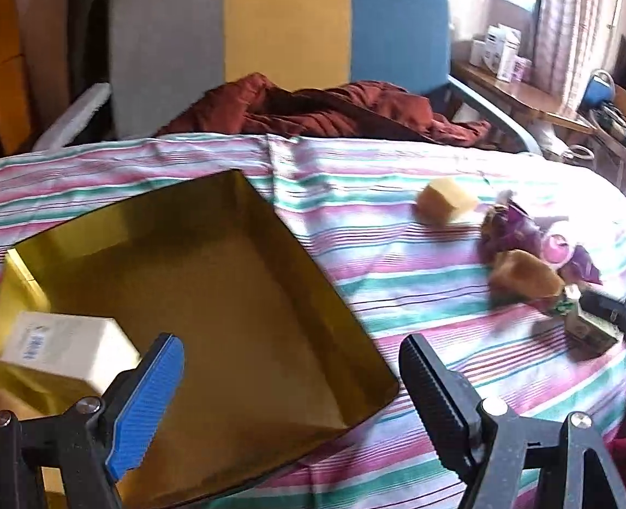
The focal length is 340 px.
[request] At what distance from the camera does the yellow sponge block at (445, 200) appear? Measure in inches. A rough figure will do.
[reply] 15in
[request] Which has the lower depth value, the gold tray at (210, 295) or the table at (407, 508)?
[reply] the table
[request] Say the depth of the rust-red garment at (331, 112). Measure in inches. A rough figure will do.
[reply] 24in
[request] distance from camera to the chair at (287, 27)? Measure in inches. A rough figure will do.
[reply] 32in
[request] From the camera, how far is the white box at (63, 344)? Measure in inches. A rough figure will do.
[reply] 7in
